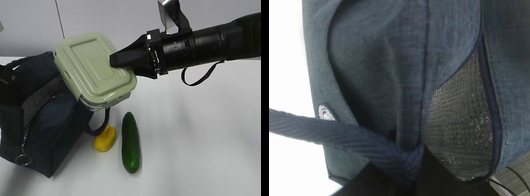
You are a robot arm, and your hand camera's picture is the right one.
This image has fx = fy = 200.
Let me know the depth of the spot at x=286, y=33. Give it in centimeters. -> 28.2cm
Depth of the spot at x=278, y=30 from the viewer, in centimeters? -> 28.0cm
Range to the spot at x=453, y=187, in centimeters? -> 6.6cm
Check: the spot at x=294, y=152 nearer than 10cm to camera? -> no
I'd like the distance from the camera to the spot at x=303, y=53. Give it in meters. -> 0.286m
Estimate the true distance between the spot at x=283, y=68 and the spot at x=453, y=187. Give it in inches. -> 11.2in
